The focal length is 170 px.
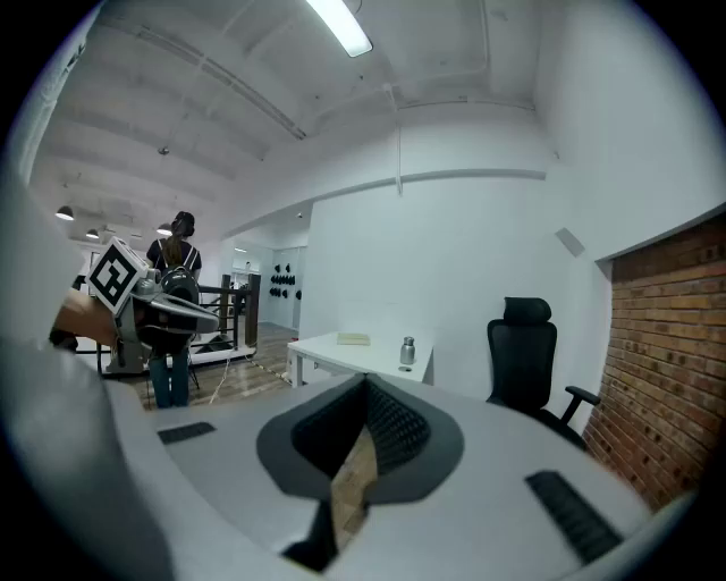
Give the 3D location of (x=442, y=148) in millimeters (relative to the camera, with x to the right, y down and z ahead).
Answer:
(693, -1308, 1210)

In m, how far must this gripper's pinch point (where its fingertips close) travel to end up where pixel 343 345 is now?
1.052

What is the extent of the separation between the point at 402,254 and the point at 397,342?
0.704 m

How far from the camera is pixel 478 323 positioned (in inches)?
42.88

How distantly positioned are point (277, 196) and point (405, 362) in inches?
106.47

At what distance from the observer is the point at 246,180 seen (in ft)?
9.462

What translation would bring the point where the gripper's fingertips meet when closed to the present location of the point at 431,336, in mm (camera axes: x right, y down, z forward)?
(497, 284, 1120)

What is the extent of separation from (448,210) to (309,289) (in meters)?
1.544

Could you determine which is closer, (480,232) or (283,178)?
(480,232)

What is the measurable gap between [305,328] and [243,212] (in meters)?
2.729

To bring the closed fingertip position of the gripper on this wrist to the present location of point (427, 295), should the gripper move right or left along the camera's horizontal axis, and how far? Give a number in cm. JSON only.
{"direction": "right", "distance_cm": 46.8}

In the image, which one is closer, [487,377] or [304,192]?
[487,377]

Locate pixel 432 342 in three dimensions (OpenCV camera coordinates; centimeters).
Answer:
(49.7, 37.9, 121.7)

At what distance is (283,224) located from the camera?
4828 millimetres

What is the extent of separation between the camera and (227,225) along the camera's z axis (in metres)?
3.053

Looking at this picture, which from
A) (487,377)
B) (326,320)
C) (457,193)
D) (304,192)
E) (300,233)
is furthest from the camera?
(300,233)

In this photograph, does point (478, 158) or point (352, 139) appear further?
point (352, 139)

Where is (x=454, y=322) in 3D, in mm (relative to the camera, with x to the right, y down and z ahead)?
(640, 227, 1163)

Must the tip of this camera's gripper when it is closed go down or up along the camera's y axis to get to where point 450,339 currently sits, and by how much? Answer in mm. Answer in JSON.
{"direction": "down", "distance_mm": 300}

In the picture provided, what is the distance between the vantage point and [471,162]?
1.101 meters

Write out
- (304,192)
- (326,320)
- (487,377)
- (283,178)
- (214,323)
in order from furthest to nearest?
(283,178) > (304,192) > (326,320) > (487,377) > (214,323)

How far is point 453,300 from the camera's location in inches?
46.43

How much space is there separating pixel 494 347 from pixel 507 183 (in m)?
1.292

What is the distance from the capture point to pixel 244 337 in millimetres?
2870

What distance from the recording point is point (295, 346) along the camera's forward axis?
995 millimetres

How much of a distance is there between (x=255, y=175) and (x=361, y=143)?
2514 mm

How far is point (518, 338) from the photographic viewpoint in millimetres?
862
